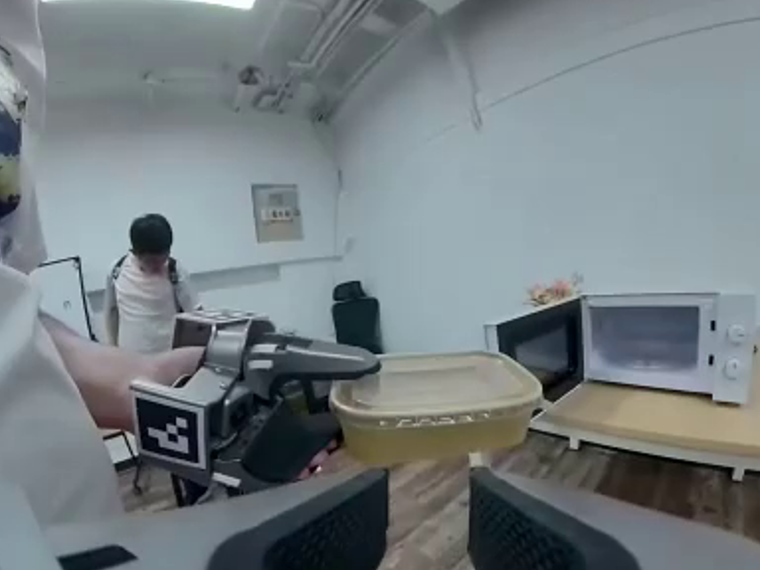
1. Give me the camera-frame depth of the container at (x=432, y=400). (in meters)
0.219
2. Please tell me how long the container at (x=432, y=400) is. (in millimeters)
154
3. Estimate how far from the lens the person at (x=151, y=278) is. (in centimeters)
101.4
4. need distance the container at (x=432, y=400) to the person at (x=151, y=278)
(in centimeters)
145.2
